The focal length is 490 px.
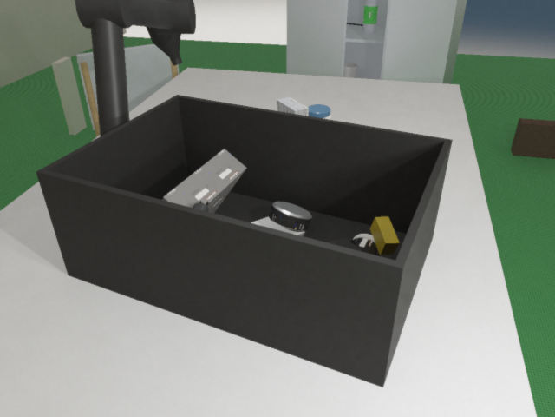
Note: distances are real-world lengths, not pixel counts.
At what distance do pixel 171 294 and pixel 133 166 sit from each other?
322 millimetres

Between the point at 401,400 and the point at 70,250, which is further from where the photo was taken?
the point at 70,250

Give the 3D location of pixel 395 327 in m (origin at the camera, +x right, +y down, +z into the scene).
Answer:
(0.162, 0.162, 0.669)

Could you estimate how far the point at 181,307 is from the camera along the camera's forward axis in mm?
814

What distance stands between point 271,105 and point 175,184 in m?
0.614

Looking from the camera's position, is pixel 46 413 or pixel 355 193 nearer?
pixel 46 413

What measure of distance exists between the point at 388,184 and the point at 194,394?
540 mm

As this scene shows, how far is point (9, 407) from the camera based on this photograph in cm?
68.1

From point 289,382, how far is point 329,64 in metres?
1.605

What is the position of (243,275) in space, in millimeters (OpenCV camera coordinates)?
(-50, 98, 711)

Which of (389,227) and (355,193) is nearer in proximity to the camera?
(389,227)

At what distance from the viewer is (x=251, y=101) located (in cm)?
168.8

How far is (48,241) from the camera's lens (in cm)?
101.1

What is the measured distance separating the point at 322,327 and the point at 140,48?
1.780 metres

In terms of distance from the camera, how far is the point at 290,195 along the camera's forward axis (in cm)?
109.5

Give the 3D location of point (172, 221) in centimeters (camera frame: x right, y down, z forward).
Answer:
(-15.4, 1.8, 71.8)

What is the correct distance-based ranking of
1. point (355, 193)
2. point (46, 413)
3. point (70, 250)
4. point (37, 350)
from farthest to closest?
point (355, 193), point (70, 250), point (37, 350), point (46, 413)

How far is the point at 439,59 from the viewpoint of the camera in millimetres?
2033

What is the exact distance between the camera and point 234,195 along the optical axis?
1154 millimetres

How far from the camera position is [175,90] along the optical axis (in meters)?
1.785

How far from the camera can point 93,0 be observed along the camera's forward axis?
948mm

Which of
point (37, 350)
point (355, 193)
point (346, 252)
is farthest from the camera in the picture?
point (355, 193)

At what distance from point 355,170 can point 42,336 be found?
2.098 ft
